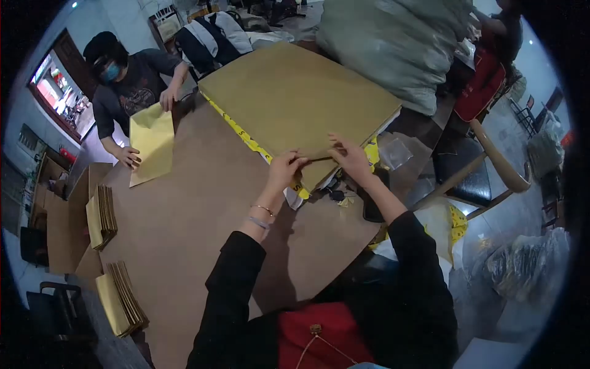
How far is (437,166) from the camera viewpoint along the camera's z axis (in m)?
0.649

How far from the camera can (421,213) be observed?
2.841 ft

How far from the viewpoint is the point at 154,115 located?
0.623 m

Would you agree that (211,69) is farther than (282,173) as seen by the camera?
Yes

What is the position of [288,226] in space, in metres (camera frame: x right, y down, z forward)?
(-0.003, 0.103, 0.502)

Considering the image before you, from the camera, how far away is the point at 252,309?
386 mm

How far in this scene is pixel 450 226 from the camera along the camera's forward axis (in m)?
0.752

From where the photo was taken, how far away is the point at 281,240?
48.7 centimetres

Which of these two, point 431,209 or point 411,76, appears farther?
point 431,209

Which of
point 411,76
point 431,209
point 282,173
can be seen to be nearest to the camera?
point 282,173

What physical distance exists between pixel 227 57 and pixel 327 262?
1178mm

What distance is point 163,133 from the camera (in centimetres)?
63.5

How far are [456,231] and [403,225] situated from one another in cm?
81.9

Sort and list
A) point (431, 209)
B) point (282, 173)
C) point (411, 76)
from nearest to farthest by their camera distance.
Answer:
point (282, 173) < point (411, 76) < point (431, 209)

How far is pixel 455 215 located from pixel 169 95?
1432 millimetres

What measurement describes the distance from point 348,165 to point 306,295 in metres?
0.338

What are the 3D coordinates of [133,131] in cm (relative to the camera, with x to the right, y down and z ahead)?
(-70.6, -25.7, 60.4)

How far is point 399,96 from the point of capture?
0.576 m

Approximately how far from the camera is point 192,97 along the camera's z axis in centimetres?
74.3

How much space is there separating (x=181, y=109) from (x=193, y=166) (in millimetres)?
289

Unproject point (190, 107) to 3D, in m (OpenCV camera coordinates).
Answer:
(-0.437, -0.358, 0.697)

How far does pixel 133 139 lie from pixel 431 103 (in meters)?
1.318
